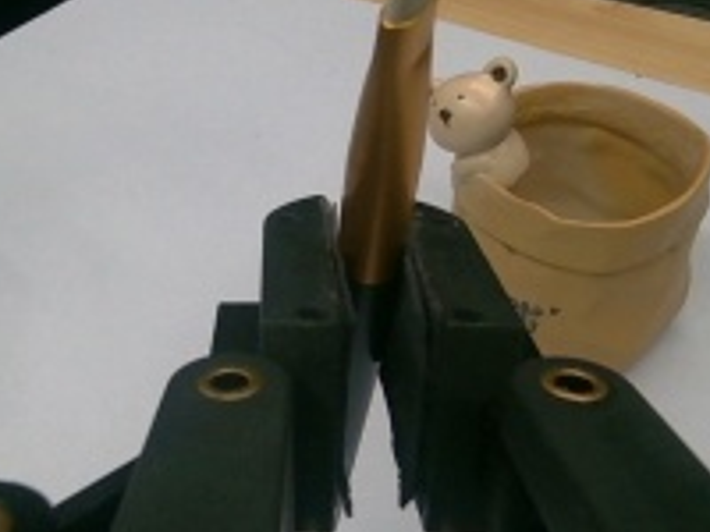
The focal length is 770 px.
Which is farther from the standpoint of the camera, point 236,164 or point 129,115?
point 129,115

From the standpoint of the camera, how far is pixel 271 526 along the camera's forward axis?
0.056 meters

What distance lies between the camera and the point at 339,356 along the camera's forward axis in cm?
8.0

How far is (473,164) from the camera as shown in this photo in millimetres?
241

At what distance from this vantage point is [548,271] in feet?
0.780

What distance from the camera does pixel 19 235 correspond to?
14.80 inches

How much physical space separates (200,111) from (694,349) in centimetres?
28.4

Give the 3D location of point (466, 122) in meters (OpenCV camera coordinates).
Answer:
(0.033, -0.043, 0.233)

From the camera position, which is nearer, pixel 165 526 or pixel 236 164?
pixel 165 526

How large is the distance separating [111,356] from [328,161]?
144 millimetres

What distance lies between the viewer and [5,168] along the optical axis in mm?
420

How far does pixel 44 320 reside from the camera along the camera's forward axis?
331 millimetres

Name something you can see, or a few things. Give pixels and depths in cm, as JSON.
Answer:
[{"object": "cup", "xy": [598, 235], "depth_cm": 22.2}]

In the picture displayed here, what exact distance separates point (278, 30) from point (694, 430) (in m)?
0.347

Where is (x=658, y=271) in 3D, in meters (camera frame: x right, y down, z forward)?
(0.090, 0.001, 0.238)

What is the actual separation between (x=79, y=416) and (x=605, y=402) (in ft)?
0.854

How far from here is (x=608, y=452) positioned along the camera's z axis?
64 millimetres

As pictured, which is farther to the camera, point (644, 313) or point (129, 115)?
point (129, 115)
